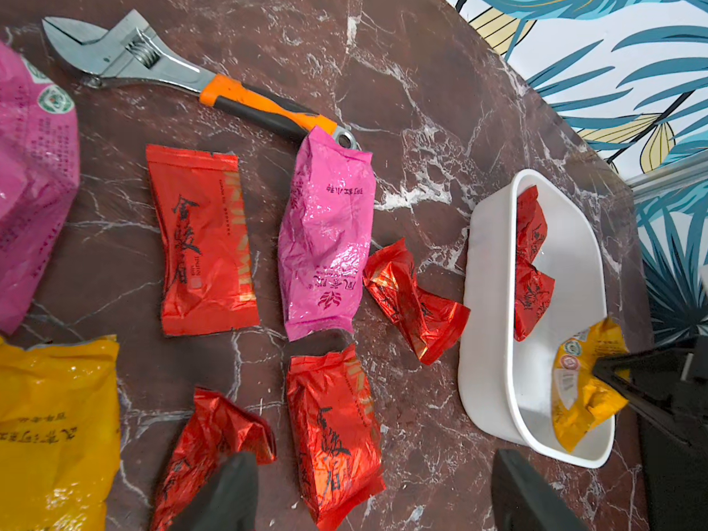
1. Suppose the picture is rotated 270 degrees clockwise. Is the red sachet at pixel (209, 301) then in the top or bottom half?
bottom
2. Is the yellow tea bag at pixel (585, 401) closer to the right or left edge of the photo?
right
